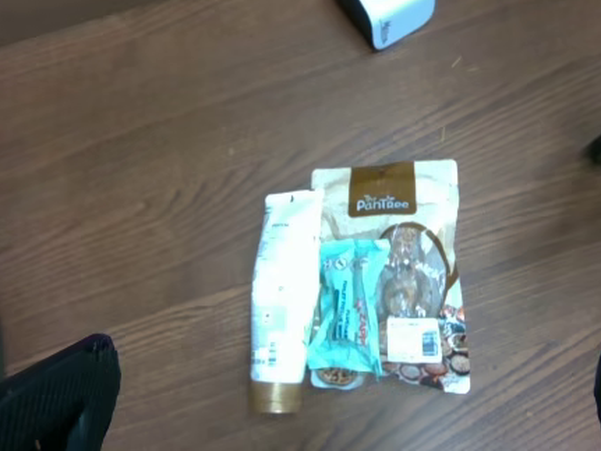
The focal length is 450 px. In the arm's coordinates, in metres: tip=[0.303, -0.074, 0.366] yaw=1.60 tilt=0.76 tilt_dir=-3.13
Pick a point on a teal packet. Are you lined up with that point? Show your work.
Teal packet: pixel (343, 348)
Where the gripper would land if lowered vertically: (342, 348)
Error right in the picture ≈ 0.000 m
Error up in the picture ≈ 0.000 m
Picture right, in the arm's axes = (cos(yaw), sin(yaw)) = (cos(1.60), sin(1.60)) = (-0.029, 1.000)
Picture up, in the arm's axes = (-sin(yaw), cos(yaw)) = (-1.000, -0.029)
Move = error right × picture right + error up × picture up = 0.000 × (-0.029, 1.000) + 0.000 × (-1.000, -0.029) = (0.000, 0.000) m
Goal = tip + move = (0.303, -0.074) + (0.000, 0.000) = (0.303, -0.074) m
Distance to move = √(0.000² + 0.000²) = 0.000 m
Lined up (within 0.02 m)? 0.000 < 0.02, so yes
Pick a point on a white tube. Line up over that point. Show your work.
White tube: pixel (285, 275)
Where the gripper would land if lowered vertically: (342, 348)
Error right in the picture ≈ -0.058 m
Error up in the picture ≈ 0.068 m
Picture right, in the arm's axes = (cos(yaw), sin(yaw)) = (cos(1.60), sin(1.60)) = (-0.029, 1.000)
Picture up, in the arm's axes = (-sin(yaw), cos(yaw)) = (-1.000, -0.029)
Move = error right × picture right + error up × picture up = -0.058 × (-0.029, 1.000) + 0.068 × (-1.000, -0.029) = (-0.066, -0.060) m
Goal = tip + move = (0.303, -0.074) + (-0.066, -0.060) = (0.237, -0.134) m
Distance to move = √((-0.066)² + (-0.060)²) = 0.089 m
Lined up already (within 0.02 m)? 0.089 ≥ 0.02, so no
